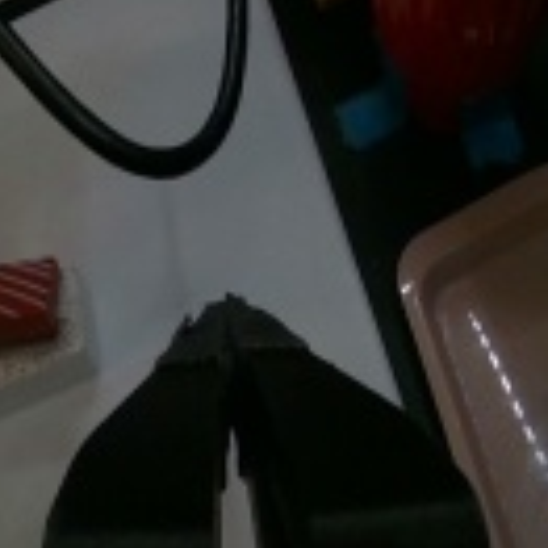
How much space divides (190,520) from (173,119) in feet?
1.05

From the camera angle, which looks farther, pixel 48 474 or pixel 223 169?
pixel 223 169

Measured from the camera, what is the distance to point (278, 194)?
1.141ft

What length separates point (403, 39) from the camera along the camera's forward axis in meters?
0.30

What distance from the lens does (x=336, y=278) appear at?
324 millimetres

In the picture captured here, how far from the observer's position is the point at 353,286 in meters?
0.32

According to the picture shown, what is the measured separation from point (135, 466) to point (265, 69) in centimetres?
31.9

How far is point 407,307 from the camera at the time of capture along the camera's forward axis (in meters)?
0.30

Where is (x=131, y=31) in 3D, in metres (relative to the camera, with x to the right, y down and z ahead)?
(-0.091, -0.117, 0.412)

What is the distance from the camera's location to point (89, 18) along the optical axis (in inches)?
16.67

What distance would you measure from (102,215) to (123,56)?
9.1 cm

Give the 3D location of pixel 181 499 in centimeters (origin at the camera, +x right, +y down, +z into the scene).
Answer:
(-1.1, 2.0, 7.8)

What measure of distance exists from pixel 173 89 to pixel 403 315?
0.560 ft

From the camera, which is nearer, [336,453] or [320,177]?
[336,453]

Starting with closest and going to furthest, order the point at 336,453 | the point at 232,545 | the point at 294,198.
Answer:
the point at 336,453 < the point at 232,545 < the point at 294,198

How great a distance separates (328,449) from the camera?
0.09m

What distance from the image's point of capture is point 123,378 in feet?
1.05
